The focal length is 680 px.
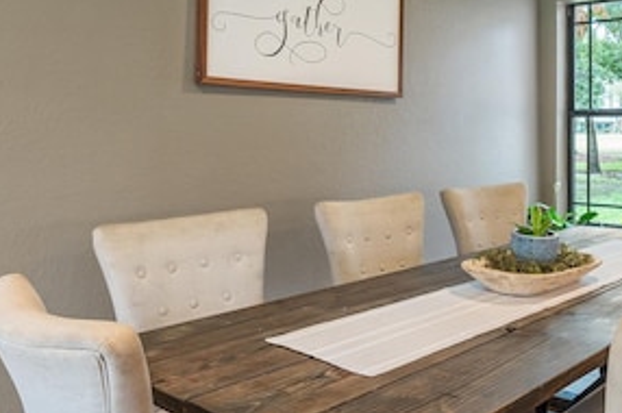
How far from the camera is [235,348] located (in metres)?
1.63

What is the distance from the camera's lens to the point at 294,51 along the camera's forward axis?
2884mm

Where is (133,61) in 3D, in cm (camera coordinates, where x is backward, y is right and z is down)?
(-249, -59, -51)

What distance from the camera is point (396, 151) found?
3.37 m

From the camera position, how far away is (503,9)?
3.92m

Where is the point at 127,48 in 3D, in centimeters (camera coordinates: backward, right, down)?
(-247, -61, -55)

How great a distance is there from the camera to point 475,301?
1905 millimetres

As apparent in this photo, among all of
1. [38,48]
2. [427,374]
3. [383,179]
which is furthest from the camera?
[383,179]

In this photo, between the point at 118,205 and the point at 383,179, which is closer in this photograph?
the point at 118,205

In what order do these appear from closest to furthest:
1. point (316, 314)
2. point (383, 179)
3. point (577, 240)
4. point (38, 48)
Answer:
1. point (316, 314)
2. point (38, 48)
3. point (577, 240)
4. point (383, 179)

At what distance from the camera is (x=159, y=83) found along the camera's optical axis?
2.55 m

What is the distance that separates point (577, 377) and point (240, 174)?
5.58ft

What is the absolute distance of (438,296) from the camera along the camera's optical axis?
6.50 ft

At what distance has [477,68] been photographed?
12.4 ft

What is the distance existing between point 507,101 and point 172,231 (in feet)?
8.47

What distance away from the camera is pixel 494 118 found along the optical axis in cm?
392

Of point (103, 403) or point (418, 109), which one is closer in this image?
point (103, 403)

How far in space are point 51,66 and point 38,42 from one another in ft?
0.26

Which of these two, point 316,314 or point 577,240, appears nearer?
point 316,314

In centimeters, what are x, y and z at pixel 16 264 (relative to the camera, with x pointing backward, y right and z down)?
(-232, -87, 16)

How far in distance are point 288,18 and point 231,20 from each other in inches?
10.8

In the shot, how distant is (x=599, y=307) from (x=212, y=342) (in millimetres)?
1000

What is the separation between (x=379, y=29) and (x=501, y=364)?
214cm
